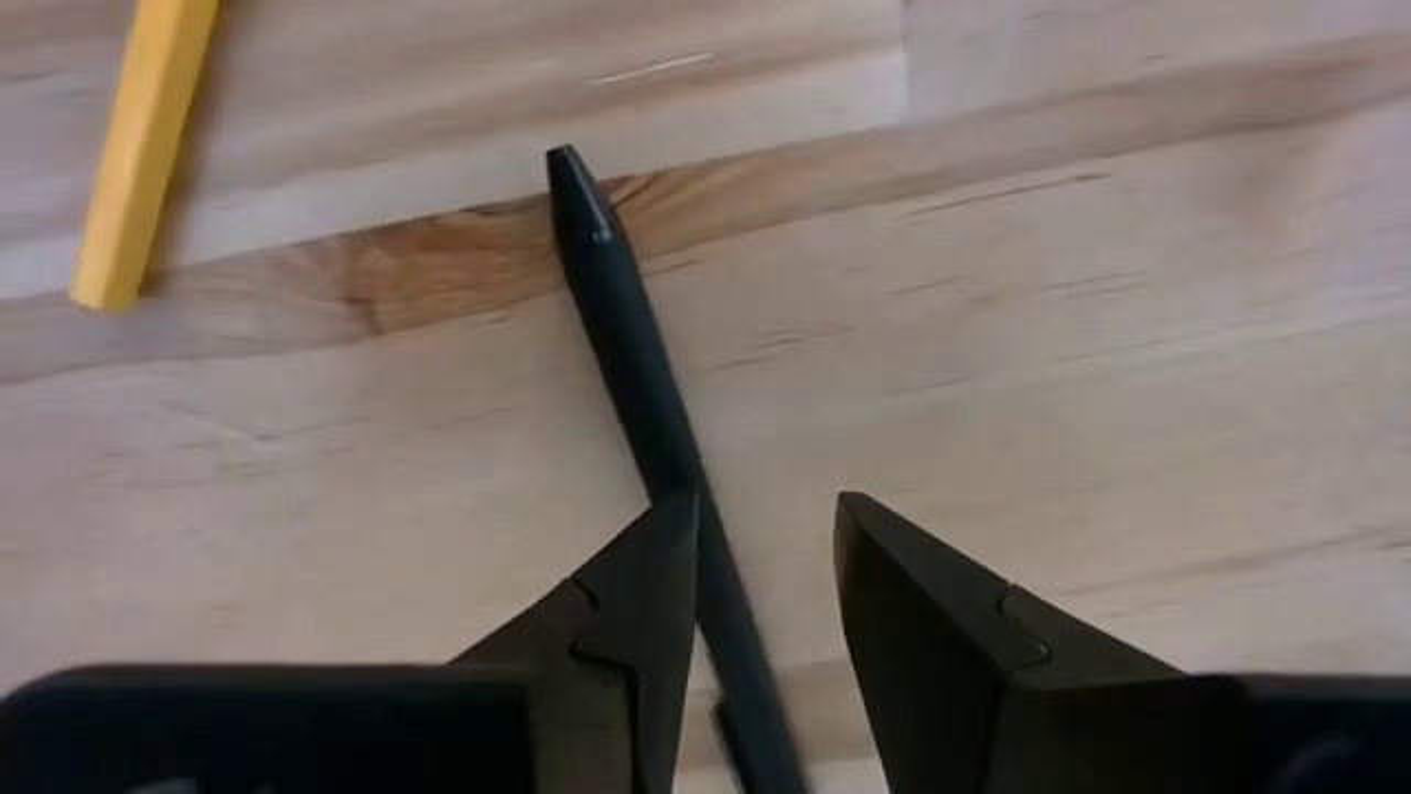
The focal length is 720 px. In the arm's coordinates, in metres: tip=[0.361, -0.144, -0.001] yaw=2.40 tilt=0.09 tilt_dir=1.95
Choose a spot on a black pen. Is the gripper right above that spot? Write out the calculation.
Black pen: pixel (622, 290)
Going straight down, the gripper lands at: (766, 494)
Gap right in the picture ≈ -0.022 m
Gap up in the picture ≈ 0.036 m
Picture right, in the arm's axes = (cos(yaw), sin(yaw)) = (cos(2.40), sin(2.40)) = (-0.737, 0.675)
Picture up, in the arm's axes = (-sin(yaw), cos(yaw)) = (-0.675, -0.737)
Move = gap right × picture right + gap up × picture up = -0.022 × (-0.737, 0.675) + 0.036 × (-0.675, -0.737) = (-0.008, -0.041) m
Target = tip + move = (0.361, -0.144) + (-0.008, -0.041) = (0.353, -0.185) m
Length of the move = √((-0.008)² + (-0.041)²) = 0.042 m
Lined up (within 0.02 m)? 0.042 ≥ 0.02, so no
